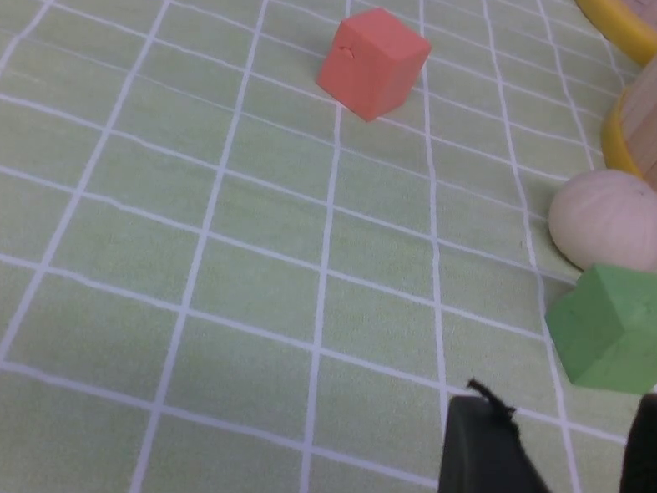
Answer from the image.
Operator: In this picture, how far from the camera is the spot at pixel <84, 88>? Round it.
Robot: ~12 inches
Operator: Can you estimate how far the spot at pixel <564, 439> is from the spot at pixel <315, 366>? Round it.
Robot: ~4 inches
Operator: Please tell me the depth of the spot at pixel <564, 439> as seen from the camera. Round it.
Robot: ~11 inches
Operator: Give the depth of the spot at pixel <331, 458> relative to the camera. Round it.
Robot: ~9 inches
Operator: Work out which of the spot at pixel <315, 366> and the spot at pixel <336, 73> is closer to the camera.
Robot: the spot at pixel <315, 366>
